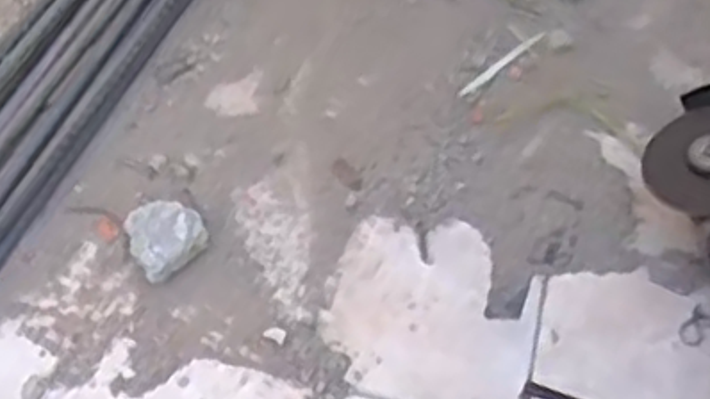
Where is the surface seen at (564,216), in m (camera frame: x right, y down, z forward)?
(0.144, 0.011, 0.714)

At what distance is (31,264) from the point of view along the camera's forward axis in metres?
0.669

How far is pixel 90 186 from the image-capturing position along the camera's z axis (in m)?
0.705

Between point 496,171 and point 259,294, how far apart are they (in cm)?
19.3

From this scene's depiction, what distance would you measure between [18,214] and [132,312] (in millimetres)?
107

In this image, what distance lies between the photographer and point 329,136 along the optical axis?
29.01 inches

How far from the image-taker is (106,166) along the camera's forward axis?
2.349 ft

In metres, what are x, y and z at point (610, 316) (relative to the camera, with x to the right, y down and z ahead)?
(0.167, 0.076, 0.683)

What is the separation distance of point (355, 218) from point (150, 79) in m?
0.188

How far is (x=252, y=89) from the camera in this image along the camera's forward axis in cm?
75.8

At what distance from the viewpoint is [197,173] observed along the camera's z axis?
0.712 m

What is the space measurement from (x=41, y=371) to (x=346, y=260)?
0.209 meters

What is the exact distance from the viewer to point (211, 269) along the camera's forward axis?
676 mm

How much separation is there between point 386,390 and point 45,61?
34.4cm

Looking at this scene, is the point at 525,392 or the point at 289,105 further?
the point at 289,105

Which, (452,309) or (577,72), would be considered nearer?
(452,309)

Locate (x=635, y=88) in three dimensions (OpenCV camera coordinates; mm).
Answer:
(209, -83, 774)

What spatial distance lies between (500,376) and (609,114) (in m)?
0.223

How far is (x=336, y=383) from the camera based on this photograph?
641mm

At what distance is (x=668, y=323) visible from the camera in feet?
2.227
